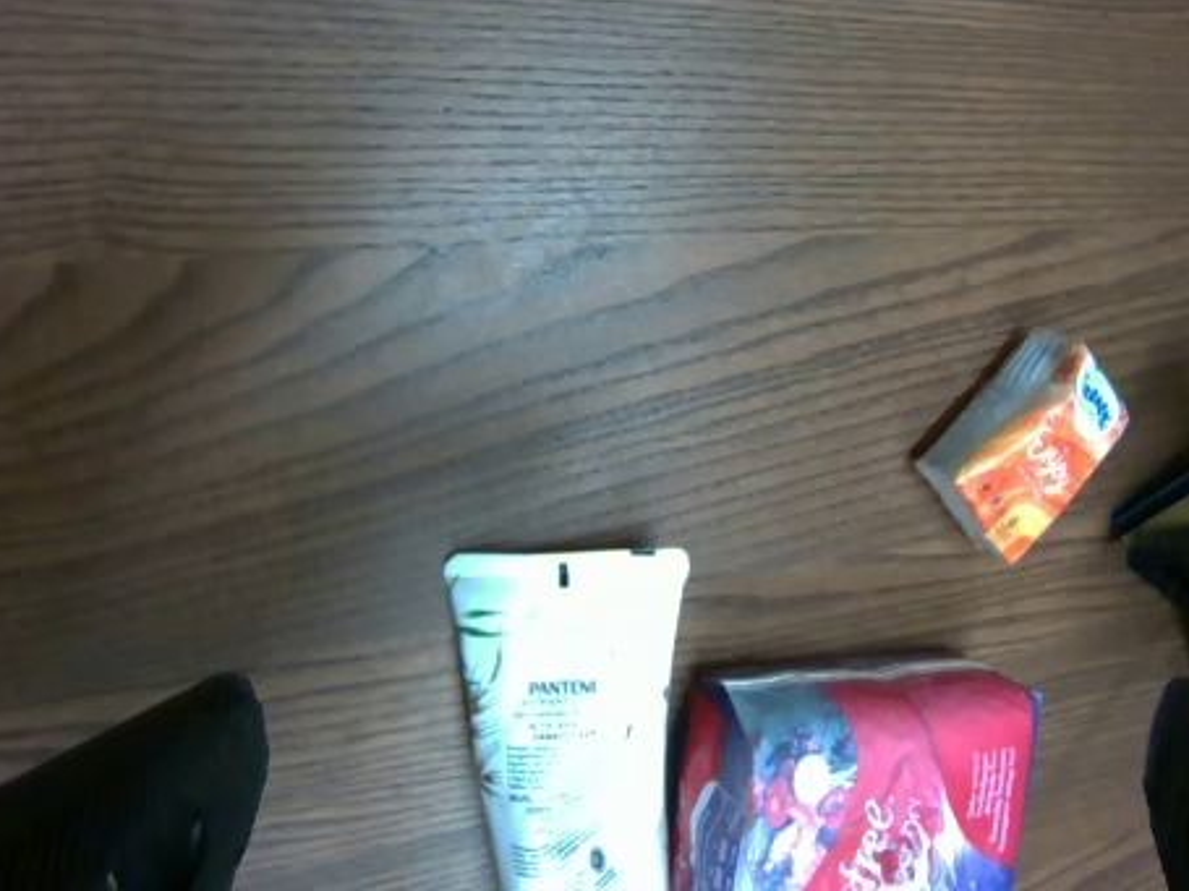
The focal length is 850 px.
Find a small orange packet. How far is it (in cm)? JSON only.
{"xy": [1012, 461], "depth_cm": 30.2}
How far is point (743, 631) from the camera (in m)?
0.31
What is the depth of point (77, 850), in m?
0.07
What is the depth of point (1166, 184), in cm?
34.8
